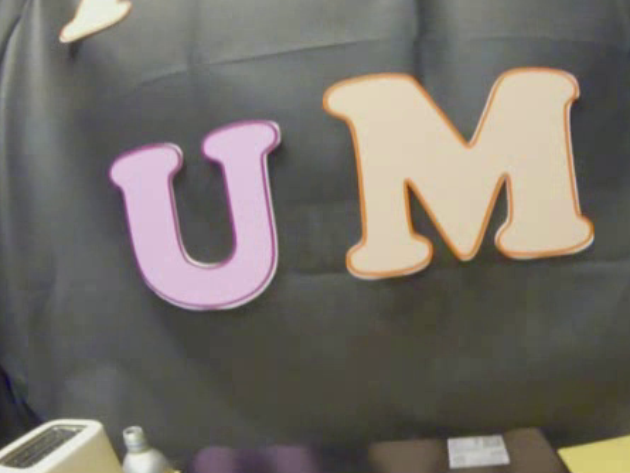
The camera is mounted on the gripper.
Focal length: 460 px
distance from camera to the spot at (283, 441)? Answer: The spot at (283, 441) sits about 26.1 inches away.
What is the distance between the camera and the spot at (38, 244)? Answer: Around 29.2 inches.
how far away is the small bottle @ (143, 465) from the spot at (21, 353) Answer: They're about 20.1 inches apart.
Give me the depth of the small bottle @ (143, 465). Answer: The small bottle @ (143, 465) sits about 17.1 inches away.
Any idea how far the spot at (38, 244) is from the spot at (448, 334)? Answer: Just about 28.5 inches.
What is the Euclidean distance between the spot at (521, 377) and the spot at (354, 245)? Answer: Best guess: 12.8 inches.
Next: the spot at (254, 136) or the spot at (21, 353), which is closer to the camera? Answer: The spot at (254, 136), I think.
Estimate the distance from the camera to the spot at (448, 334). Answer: Roughly 24.1 inches from the viewpoint.
